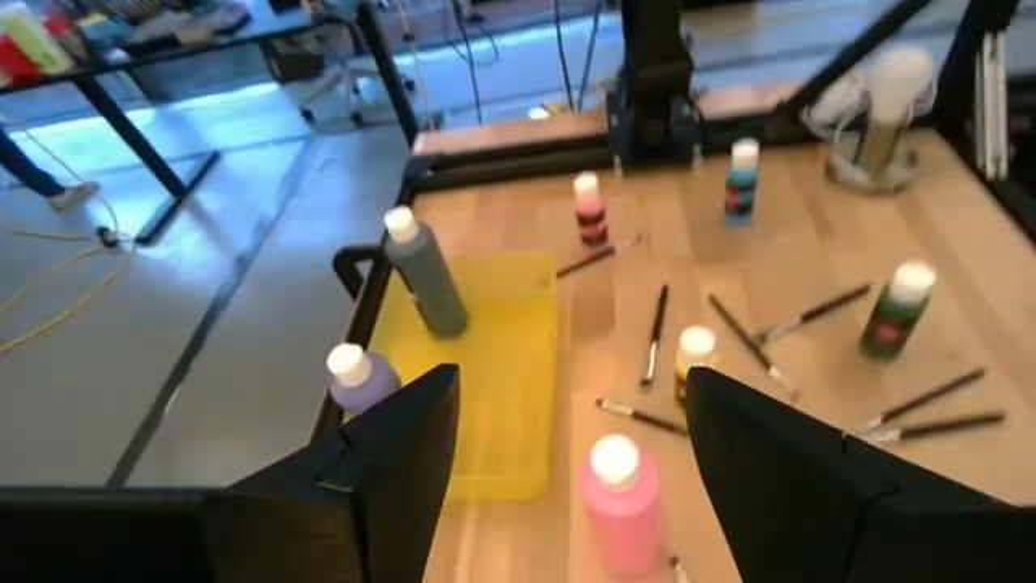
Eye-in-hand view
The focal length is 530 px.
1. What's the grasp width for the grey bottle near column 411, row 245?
0.044 m.
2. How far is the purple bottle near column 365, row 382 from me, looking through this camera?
0.397 m.
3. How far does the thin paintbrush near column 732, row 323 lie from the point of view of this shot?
0.535 m.
